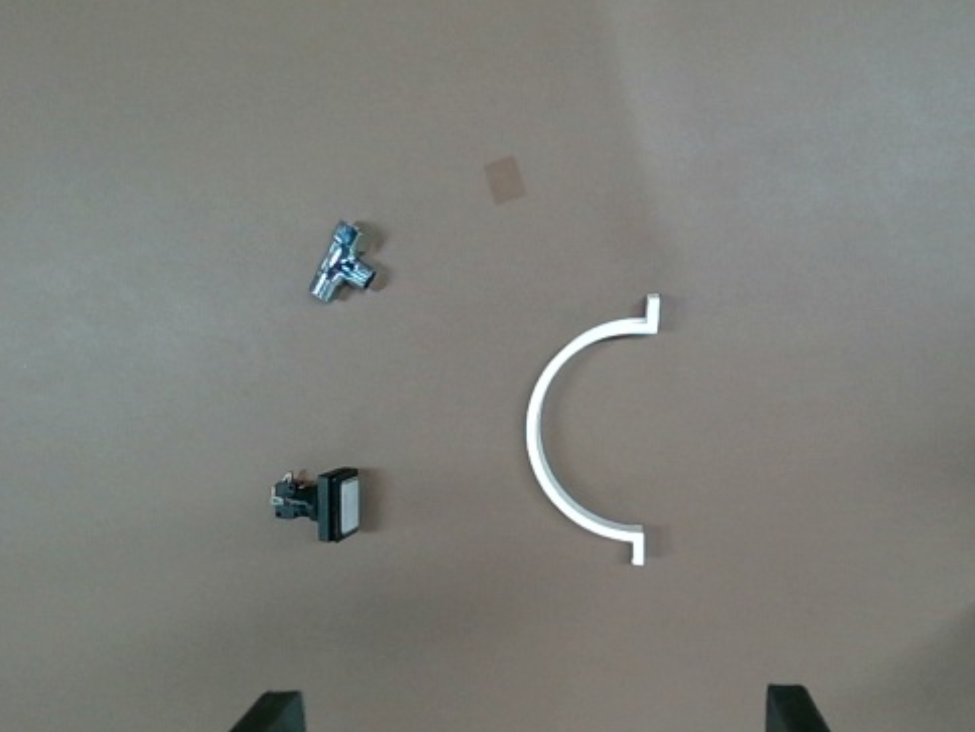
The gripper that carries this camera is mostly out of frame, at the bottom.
**Question:** Given the gripper's current pointing direction, how far ahead of the fingertips is the white C-shaped bracket at [648, 324] in cm? Answer in a sentence.
**Answer:** The along-axis distance from the fingertips to the white C-shaped bracket at [648, 324] works out to 40.4 centimeters.

**Question:** Does the white C-shaped bracket at [648, 324] lie on the left-hand or right-hand side of the gripper? Answer in a sentence.
**Answer:** Relative to my fingers, the white C-shaped bracket at [648, 324] is on my right.

